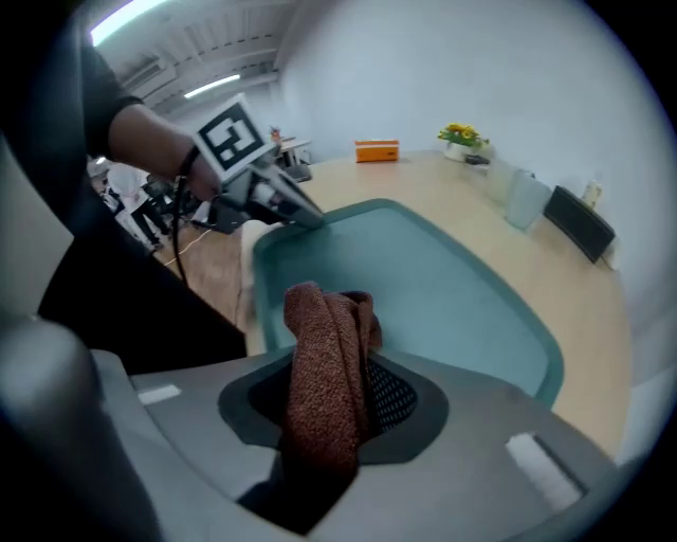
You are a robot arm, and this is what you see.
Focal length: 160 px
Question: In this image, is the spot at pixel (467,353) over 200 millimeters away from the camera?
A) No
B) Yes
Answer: A) No

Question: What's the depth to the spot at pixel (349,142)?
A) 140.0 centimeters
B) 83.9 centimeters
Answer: A) 140.0 centimeters

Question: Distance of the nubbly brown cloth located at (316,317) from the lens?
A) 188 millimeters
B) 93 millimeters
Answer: B) 93 millimeters

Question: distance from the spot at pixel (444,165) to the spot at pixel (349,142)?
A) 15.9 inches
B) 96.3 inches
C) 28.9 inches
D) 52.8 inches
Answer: D) 52.8 inches

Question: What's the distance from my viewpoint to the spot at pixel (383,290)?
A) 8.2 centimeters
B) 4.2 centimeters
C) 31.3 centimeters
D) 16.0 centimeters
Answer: D) 16.0 centimeters

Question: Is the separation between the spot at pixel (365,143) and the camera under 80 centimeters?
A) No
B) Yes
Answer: B) Yes

